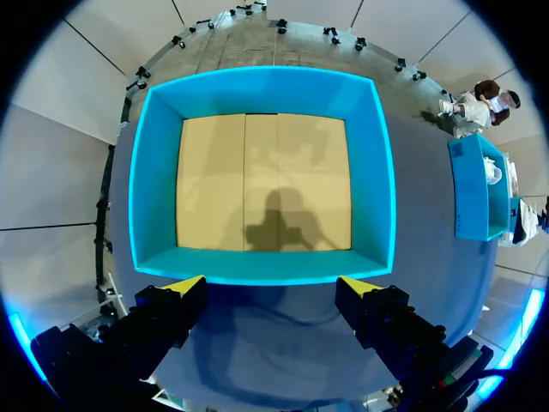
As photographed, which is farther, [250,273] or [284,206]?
[284,206]

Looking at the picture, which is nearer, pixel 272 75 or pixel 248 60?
pixel 272 75

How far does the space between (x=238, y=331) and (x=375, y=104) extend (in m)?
0.514

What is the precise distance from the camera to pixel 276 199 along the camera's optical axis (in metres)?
0.340

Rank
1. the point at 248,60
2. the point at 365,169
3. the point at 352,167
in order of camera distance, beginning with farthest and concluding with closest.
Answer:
the point at 248,60 > the point at 352,167 > the point at 365,169

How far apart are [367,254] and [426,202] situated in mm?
268

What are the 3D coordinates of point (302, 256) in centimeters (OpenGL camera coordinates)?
(5.1, -8.0, -30.6)

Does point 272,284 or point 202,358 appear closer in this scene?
point 272,284

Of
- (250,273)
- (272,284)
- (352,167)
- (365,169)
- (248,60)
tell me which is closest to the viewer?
(272,284)

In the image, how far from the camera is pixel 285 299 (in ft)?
1.125

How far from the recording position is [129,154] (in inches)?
13.41

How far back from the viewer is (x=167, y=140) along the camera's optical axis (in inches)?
11.38

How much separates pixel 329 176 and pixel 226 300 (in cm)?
33.2

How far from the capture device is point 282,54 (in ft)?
3.734

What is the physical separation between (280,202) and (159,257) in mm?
241

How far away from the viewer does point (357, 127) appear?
28.8 centimetres

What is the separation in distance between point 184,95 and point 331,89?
10.06 inches

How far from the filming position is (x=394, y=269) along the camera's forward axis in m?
0.345

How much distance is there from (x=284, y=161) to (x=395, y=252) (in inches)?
12.89

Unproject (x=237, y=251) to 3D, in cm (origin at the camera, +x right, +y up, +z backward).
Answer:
(-6.9, -7.8, -33.9)

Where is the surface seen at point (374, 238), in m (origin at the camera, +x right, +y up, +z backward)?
(0.159, -0.044, -0.251)

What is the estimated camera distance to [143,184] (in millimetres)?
231

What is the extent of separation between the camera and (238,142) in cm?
33.9
